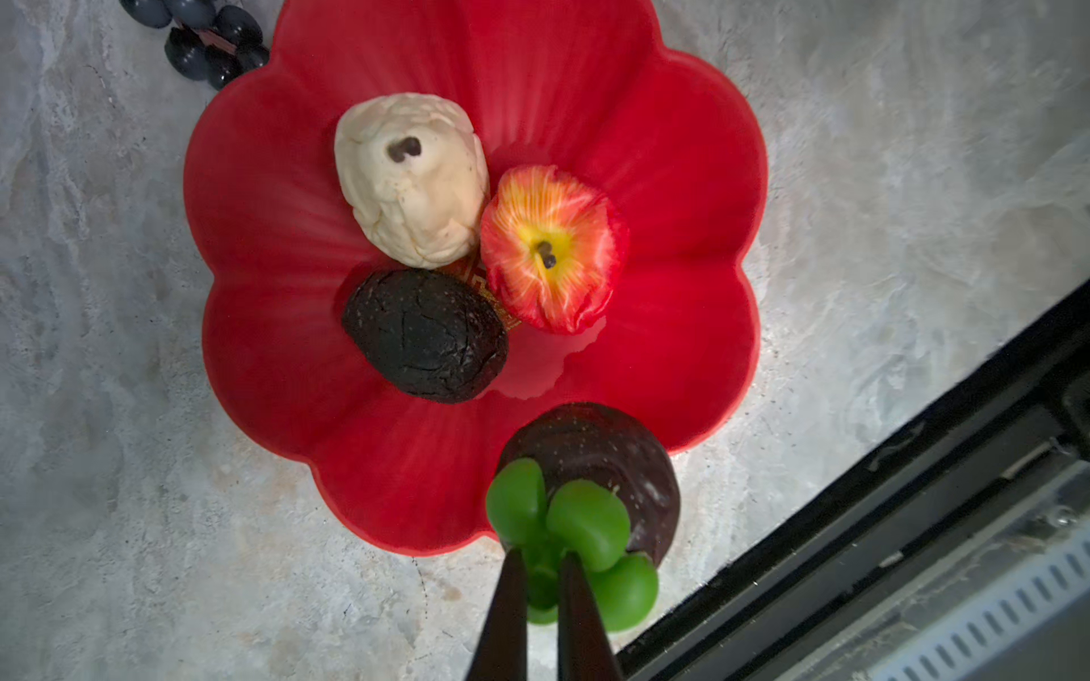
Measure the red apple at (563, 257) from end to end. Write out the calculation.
True size ~ 5.9 cm
Edges: (482, 215), (615, 284)
Apparent size = sqrt((615 - 482)**2 + (284 - 215)**2) = 150 px
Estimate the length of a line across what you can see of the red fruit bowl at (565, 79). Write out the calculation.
True size ~ 23.4 cm
Edges: (214, 277), (745, 277)
Apparent size = 745 - 214 = 531 px
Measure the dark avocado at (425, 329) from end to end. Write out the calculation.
True size ~ 7.3 cm
Edges: (370, 276), (485, 387)
Apparent size = sqrt((485 - 370)**2 + (387 - 276)**2) = 160 px
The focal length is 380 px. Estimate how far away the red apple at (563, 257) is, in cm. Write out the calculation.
Depth = focal length * true size / apparent size = 380 * 5.9 / 150 = 14.9 cm
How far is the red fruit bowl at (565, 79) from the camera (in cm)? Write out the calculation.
Depth = focal length * true size / apparent size = 380 * 23.4 / 531 = 16.7 cm
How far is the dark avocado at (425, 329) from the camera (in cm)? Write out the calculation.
Depth = focal length * true size / apparent size = 380 * 7.3 / 160 = 17.3 cm
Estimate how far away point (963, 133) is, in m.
0.20
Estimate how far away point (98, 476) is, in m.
0.24
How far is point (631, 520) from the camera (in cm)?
10.2
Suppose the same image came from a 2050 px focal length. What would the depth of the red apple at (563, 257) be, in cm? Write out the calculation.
Depth = focal length * true size / apparent size = 2050 * 5.9 / 150 = 80.6 cm
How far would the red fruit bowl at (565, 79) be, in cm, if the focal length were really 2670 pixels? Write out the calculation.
Depth = focal length * true size / apparent size = 2670 * 23.4 / 531 = 117.7 cm
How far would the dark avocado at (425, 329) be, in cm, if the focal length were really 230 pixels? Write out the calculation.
Depth = focal length * true size / apparent size = 230 * 7.3 / 160 = 10.5 cm
